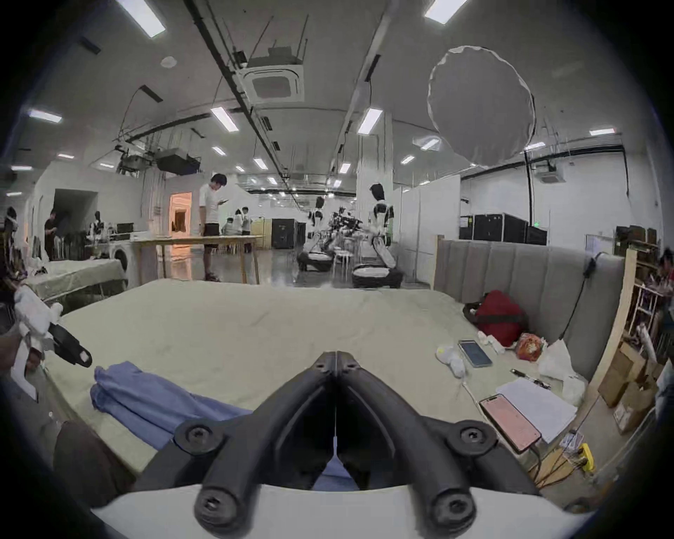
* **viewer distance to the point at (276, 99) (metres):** 2.6
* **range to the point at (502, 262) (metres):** 0.7
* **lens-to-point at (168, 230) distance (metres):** 5.7
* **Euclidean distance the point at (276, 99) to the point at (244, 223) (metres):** 5.0
